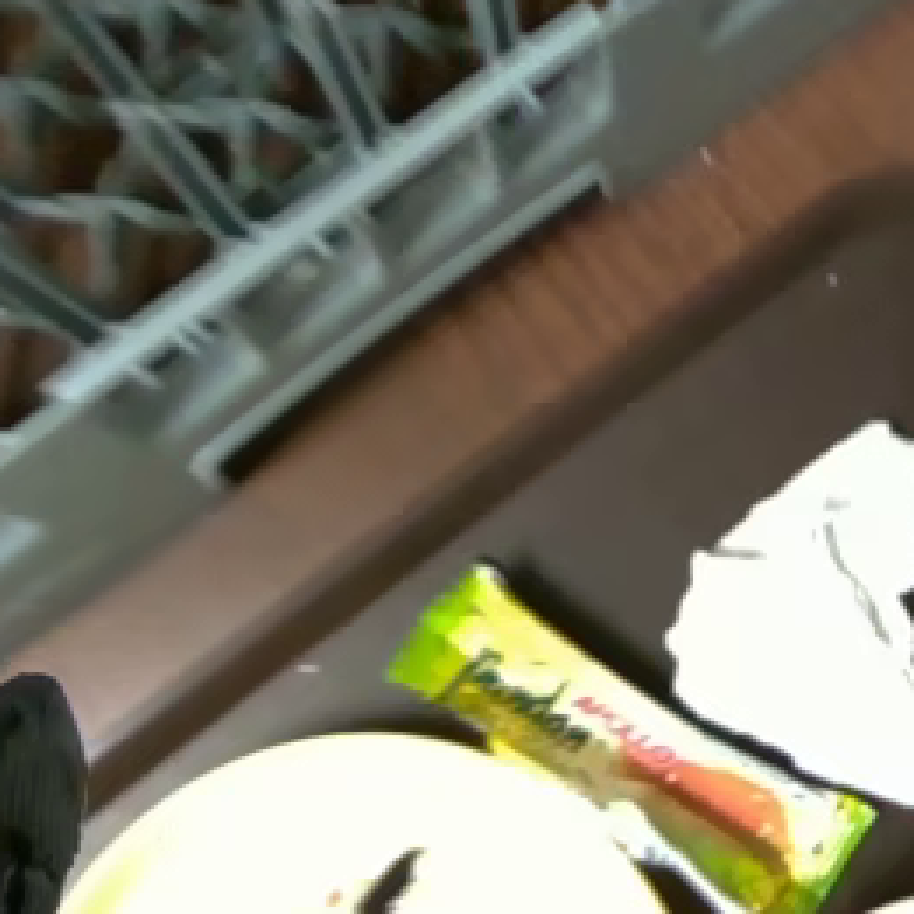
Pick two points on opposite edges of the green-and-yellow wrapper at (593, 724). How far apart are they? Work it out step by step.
True span ≈ 13.7 cm
Edges: (428, 614), (833, 884)
Span in pixels = √((833 − 428)² + (884 − 614)²) = 487 px
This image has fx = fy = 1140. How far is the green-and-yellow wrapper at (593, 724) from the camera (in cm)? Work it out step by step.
Distance from the camera = focal length × true span / span in pixels = 1140 × 13.7 / 487 = 32.1 cm
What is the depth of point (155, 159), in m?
0.36
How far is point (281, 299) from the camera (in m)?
0.30
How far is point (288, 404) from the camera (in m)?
0.36
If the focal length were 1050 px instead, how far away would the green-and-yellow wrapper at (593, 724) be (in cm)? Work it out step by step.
Distance from the camera = focal length × true span / span in pixels = 1050 × 13.7 / 487 = 29.5 cm
